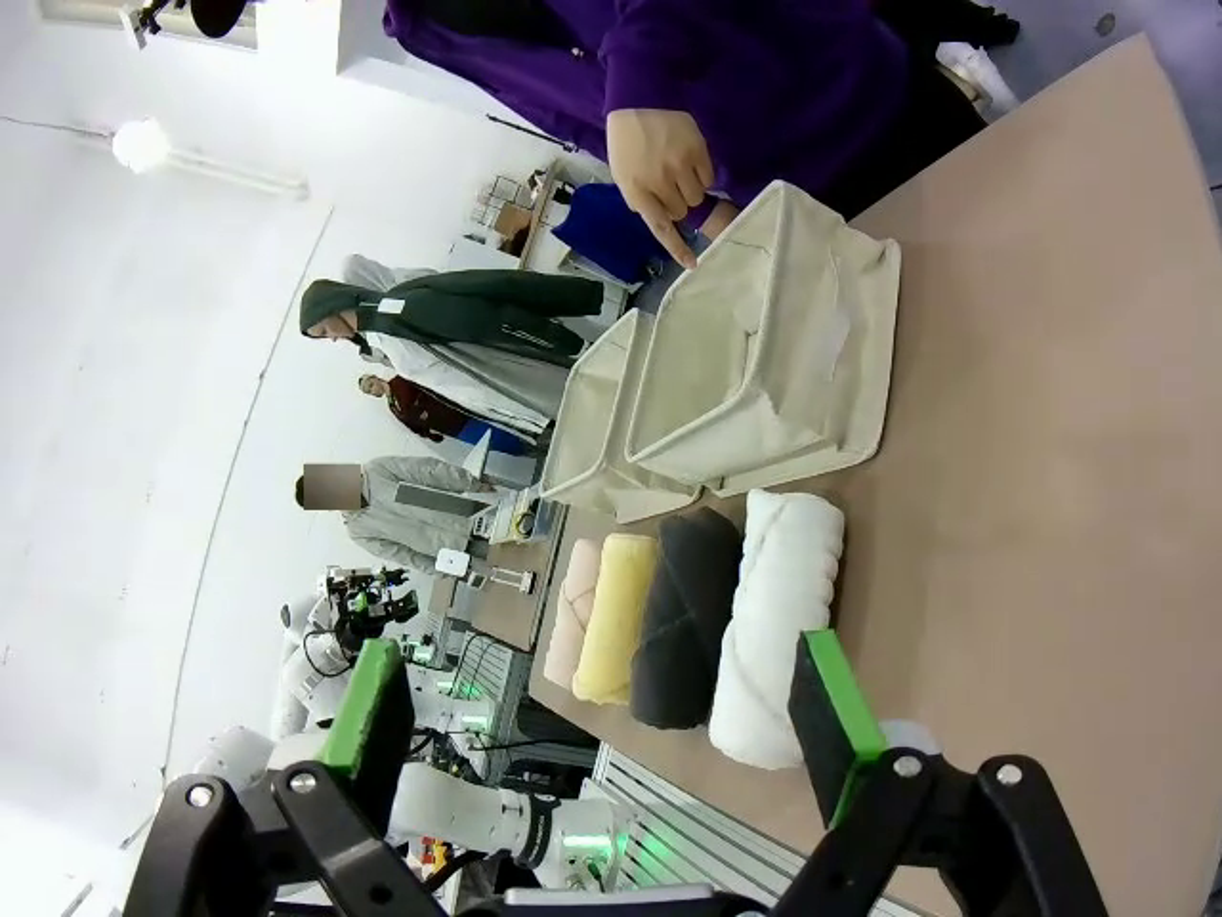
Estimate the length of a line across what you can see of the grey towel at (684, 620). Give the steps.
Actual span ~ 21.7 cm
Opposite edges: (662, 728), (709, 509)
Span in the image = sqrt((709 - 662)**2 + (728 - 509)**2) = 224 px
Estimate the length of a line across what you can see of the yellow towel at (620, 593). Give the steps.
Actual span ~ 20.7 cm
Opposite edges: (598, 701), (633, 535)
Span in the image = sqrt((633 - 598)**2 + (701 - 535)**2) = 170 px
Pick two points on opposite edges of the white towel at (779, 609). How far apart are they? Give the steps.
Actual span ~ 20.5 cm
Opposite edges: (753, 765), (799, 495)
Span in the image = sqrt((799 - 753)**2 + (765 - 495)**2) = 274 px
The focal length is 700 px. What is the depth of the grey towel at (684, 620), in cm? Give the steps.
Depth = focal length * actual span / span in the image = 700 * 21.7 / 224 = 67.8 cm
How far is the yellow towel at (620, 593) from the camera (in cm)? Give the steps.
Depth = focal length * actual span / span in the image = 700 * 20.7 / 170 = 85.2 cm
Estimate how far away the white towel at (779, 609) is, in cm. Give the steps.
Depth = focal length * actual span / span in the image = 700 * 20.5 / 274 = 52.4 cm
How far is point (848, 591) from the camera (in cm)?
52.4
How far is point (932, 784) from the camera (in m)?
0.089
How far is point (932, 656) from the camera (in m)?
0.420
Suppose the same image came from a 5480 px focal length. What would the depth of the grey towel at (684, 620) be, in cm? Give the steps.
Depth = focal length * actual span / span in the image = 5480 * 21.7 / 224 = 530.9 cm
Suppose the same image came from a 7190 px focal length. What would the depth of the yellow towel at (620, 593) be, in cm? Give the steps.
Depth = focal length * actual span / span in the image = 7190 * 20.7 / 170 = 875.5 cm
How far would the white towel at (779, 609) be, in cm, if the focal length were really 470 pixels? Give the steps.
Depth = focal length * actual span / span in the image = 470 * 20.5 / 274 = 35.2 cm
